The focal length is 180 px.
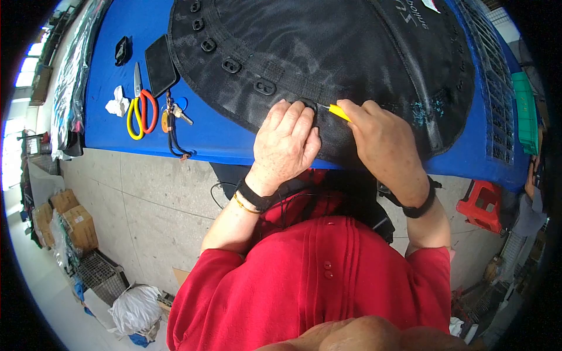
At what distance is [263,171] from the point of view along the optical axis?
0.990 ft

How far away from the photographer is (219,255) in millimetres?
301

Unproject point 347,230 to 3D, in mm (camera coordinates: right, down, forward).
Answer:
(104, 90, 249)

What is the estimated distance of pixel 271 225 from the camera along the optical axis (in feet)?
1.329

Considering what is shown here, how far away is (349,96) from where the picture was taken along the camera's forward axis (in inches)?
11.22

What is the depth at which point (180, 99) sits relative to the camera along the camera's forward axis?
310mm

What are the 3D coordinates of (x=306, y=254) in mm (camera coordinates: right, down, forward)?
(35, 105, 208)

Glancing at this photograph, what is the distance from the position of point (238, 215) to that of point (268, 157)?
12.3 cm

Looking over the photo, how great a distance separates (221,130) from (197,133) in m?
0.053

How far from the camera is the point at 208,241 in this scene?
1.100ft

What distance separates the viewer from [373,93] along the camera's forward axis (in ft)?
0.910

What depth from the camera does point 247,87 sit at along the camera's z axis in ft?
0.960

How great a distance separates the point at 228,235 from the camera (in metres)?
0.323

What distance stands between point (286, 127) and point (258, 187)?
0.114 meters

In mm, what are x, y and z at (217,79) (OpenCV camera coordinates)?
(-114, -171, 289)

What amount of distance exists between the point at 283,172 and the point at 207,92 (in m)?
0.200

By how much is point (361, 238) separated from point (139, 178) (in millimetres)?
1575

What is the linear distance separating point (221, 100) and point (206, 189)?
3.083 feet
